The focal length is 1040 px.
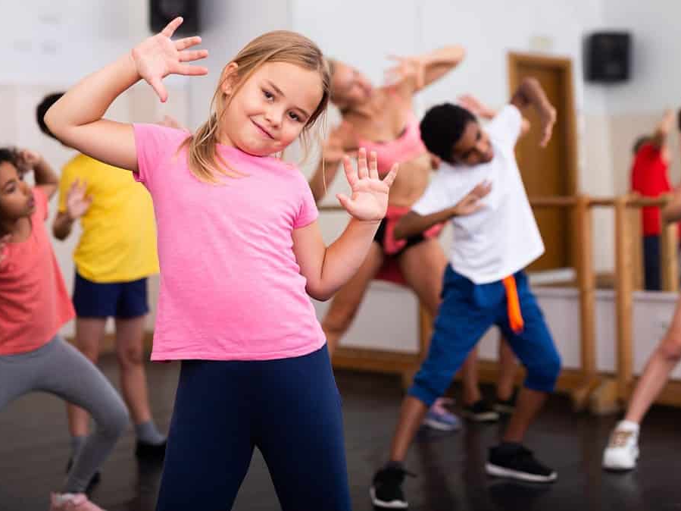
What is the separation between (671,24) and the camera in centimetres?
915

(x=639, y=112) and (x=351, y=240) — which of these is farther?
(x=639, y=112)

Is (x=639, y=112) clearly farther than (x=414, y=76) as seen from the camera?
Yes

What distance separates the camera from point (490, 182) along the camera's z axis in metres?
3.09

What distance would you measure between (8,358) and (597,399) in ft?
8.42

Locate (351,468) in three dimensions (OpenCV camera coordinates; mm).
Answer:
(37, 734, 3604)

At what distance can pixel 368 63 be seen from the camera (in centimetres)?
641

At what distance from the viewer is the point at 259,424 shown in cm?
171

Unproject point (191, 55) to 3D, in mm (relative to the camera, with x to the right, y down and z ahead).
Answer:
(-236, -315, 1658)

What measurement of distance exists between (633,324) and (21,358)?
2789mm

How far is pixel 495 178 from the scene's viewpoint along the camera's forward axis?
321 centimetres

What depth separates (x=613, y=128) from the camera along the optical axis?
961 centimetres

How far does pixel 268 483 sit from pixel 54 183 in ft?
3.87

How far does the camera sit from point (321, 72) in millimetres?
1725

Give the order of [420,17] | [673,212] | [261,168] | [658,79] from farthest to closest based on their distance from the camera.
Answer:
[658,79]
[420,17]
[673,212]
[261,168]

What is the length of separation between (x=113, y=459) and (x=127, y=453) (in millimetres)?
95

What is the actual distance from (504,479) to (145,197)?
5.34ft

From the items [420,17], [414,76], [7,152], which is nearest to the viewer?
[7,152]

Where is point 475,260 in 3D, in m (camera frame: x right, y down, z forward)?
(0.42, 0.02, 3.22)

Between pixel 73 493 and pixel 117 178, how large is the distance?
1.21m

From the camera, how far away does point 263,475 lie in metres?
3.50

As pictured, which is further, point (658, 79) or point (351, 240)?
point (658, 79)

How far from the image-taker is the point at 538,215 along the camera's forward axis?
8.57 meters
